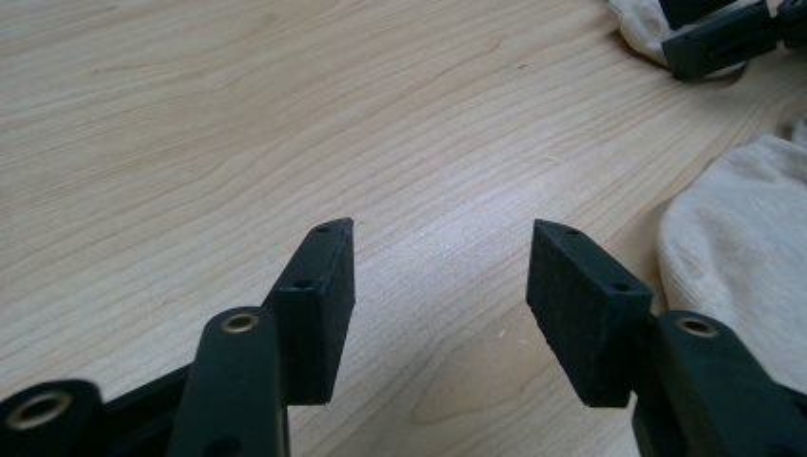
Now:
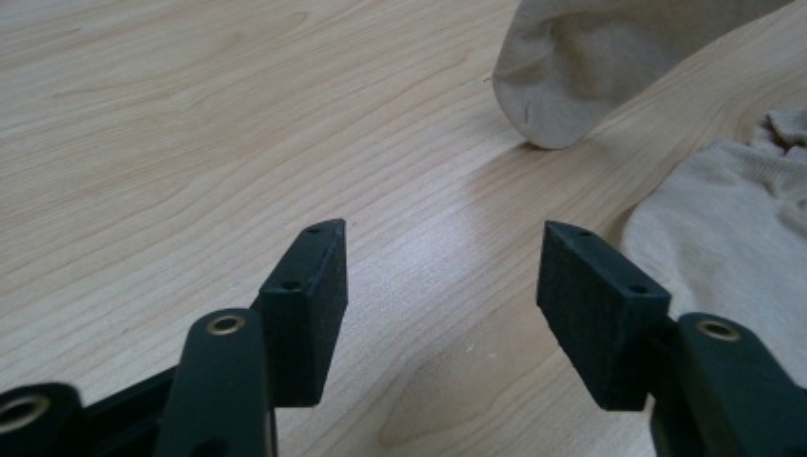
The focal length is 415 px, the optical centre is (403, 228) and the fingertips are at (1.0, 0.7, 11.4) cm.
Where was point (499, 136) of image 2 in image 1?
[533, 125]
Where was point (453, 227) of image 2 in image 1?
[486, 214]
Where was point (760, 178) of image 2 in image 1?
[802, 174]
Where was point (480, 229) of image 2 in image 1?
[513, 216]
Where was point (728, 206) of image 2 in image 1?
[767, 203]
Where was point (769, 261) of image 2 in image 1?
out of view
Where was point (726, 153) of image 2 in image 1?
[767, 148]
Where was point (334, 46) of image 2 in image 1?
[366, 29]
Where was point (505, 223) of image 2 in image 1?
[538, 212]
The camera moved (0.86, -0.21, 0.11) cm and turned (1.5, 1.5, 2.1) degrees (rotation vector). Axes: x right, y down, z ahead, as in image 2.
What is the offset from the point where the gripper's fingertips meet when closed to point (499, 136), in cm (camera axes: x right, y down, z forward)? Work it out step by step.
Match in image 1: (533, 125)
Lens distortion: small
Without the rotation = (533, 125) rotated by (-1.5, -1.5, -2.1) degrees = (517, 133)
Shift in x = 517 - 499 = 18 px
Pixels from centre = 517 - 403 = 114 px
Depth = (focal length * move right - pixels from centre * move ahead) / shift = (415 * 0.86 - 114 * 0.11) / 18 = (356.9 - 12.54) / 18 = 344.36 / 18 = 19.1 cm
Right of the camera = (x - centre x) * depth / focal length = (499 - 403) * 19.1 / 415 = 4.4 cm
Down from the camera = (y - centre y) * depth / focal length = (136 - 228) * 19.1 / 415 = -4.2 cm
Offset = (right, down, depth) - fingertips = (4.4, -4.2, 19.1) - (1.0, 0.7, 11.4) = (3.4, -4.9, 7.7) cm
Would closing now pinch that exact spot? no
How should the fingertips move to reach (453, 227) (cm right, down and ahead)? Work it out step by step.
Match in image 1: (486, 214)
Lens distortion: small
Without the rotation = (486, 214) rotated by (-1.5, -1.5, -2.1) degrees = (474, 222)
Shift in x = 474 - 453 = 21 px
Pixels from centre = 474 - 403 = 71 px
Depth = (focal length * move right - pixels from centre * move ahead) / shift = (415 * 0.86 - 71 * 0.11) / 21 = (356.9 - 7.81) / 21 = 349.09 / 21 = 16.6 cm
Right of the camera = (x - centre x) * depth / focal length = (453 - 403) * 16.6 / 415 = 2.0 cm
Down from the camera = (y - centre y) * depth / focal length = (227 - 228) * 16.6 / 415 = 0.0 cm
Offset = (right, down, depth) - fingertips = (2.0, 0.0, 16.6) - (1.0, 0.7, 11.4) = (1.0, -0.7, 5.2) cm
Would closing now pinch that exact spot? no
